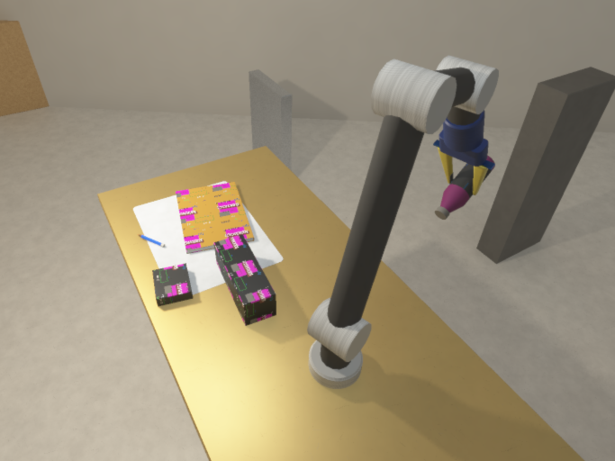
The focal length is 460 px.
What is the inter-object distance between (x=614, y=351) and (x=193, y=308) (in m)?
1.926

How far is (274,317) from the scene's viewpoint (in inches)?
38.92

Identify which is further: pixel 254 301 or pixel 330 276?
pixel 330 276

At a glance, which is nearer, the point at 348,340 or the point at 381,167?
the point at 381,167

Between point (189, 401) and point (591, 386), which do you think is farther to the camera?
point (591, 386)

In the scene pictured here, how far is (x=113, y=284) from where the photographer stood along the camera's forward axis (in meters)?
2.222

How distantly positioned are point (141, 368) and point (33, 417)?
411 millimetres

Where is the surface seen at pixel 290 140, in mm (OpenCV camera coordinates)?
(-101, -523, 2664)

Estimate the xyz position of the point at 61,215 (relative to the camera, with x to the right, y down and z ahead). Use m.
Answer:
(-1.412, -0.085, 2.594)

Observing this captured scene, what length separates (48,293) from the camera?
2166 millimetres

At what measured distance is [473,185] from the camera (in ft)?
3.301

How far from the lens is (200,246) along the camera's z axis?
3.690 ft

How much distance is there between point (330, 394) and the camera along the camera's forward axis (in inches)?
33.90

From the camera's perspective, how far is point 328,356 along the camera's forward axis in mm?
843

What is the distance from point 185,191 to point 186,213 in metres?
0.102

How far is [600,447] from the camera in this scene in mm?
1730

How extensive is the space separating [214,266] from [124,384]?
1.047 m
